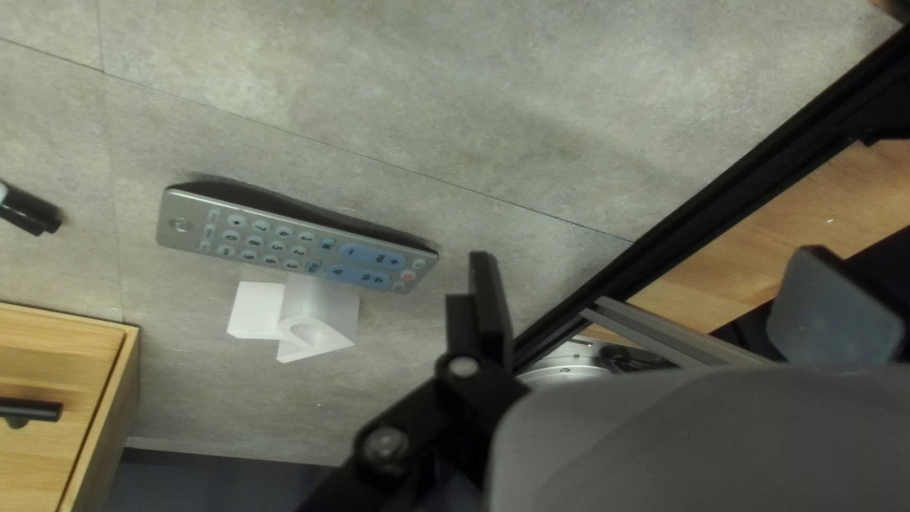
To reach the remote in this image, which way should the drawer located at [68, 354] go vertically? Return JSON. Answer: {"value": "up"}
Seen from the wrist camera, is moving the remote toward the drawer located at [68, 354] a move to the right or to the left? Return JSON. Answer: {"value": "left"}
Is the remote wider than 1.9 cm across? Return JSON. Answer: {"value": true}
